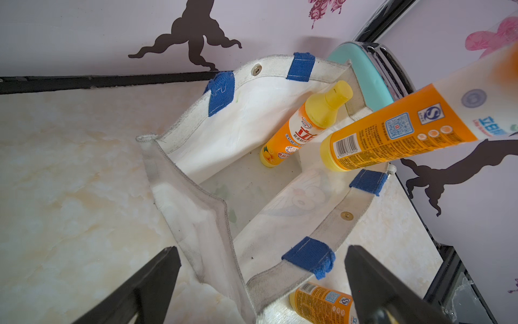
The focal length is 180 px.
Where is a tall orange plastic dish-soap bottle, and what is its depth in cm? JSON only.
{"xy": [313, 117], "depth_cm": 27.3}
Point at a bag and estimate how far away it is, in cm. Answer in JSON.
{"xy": [295, 200], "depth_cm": 25.4}
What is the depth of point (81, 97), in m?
0.329
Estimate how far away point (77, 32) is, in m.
0.301
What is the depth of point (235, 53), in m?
0.494
